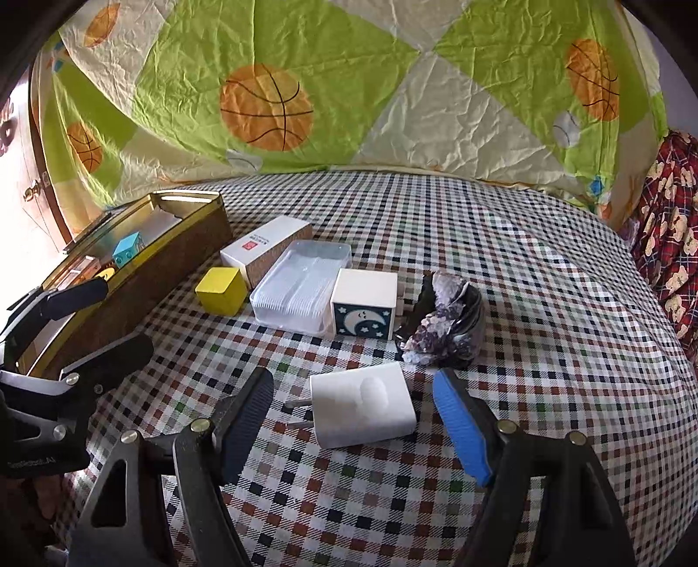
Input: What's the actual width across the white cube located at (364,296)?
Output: 3.8 cm or so.
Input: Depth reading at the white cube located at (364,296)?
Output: 15.7 cm from the camera.
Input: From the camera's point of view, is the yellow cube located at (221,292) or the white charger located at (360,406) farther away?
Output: The yellow cube is farther.
